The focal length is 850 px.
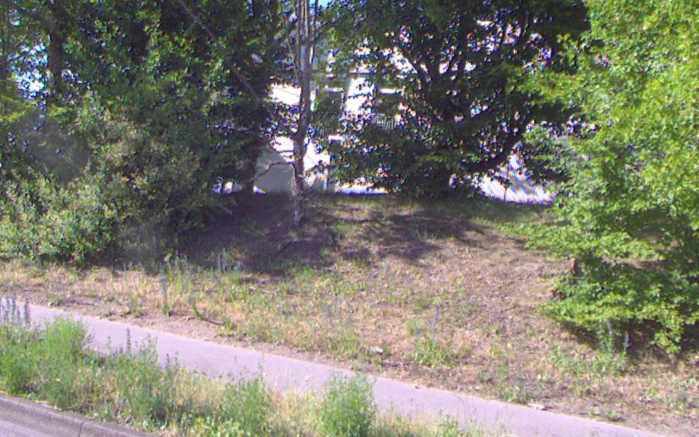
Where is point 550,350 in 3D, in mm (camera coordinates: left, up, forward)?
(-2323, -1500, 10336)

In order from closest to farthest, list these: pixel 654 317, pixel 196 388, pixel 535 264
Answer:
pixel 196 388 < pixel 654 317 < pixel 535 264

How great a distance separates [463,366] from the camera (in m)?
9.88

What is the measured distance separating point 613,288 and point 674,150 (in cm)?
183

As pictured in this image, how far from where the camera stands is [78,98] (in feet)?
51.9

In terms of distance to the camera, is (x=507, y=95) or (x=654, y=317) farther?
(x=507, y=95)

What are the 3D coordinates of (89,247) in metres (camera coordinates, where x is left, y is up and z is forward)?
(4.19, -0.44, 13.30)

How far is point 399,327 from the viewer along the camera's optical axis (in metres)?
11.1

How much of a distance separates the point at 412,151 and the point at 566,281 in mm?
5131

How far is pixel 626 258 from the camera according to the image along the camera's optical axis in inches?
437

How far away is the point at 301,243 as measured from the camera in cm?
1383

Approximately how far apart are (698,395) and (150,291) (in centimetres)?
717

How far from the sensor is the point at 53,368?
21.7 feet

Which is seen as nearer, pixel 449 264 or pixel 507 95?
pixel 449 264

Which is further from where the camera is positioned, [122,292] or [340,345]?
[122,292]

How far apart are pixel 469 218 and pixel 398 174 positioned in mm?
1703

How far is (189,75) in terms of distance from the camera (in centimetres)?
1635

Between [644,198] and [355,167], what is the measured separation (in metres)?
6.18

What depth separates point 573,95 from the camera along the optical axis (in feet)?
39.3

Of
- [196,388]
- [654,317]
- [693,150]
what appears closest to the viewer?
[196,388]

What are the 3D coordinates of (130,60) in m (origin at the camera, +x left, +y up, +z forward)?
(4.04, 2.82, 15.44)

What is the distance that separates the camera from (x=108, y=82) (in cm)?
1679

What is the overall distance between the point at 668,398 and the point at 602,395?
0.62 metres
